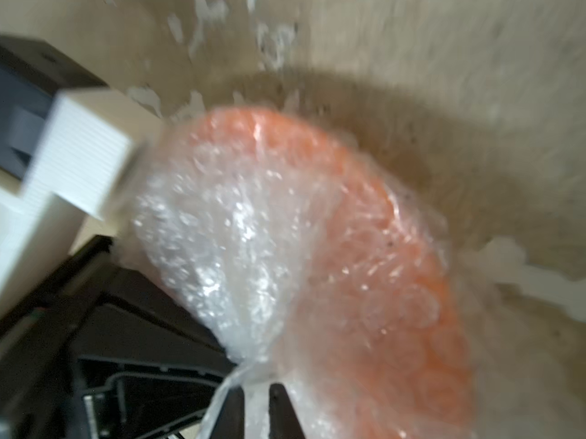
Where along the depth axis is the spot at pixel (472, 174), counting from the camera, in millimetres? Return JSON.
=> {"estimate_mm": 89}
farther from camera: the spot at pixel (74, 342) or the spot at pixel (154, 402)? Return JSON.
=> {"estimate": "spot at pixel (154, 402)"}
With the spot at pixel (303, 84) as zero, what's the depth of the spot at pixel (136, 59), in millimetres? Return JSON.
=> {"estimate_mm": 54}
